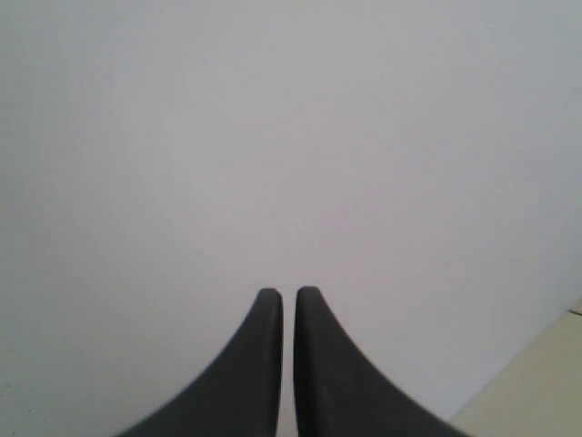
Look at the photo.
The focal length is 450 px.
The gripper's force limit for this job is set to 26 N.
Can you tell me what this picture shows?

Two dark gripper fingers point up in front of a plain, pale surface that looks like a wall, with a bit of beige at the lower right.

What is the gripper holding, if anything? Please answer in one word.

Nothing

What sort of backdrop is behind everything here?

It is a plain, pale grey-white surface that looks like a wall.

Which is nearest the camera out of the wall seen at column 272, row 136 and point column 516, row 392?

The wall seen at column 272, row 136

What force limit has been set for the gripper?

26 N

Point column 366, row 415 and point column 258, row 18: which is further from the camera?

Point column 258, row 18

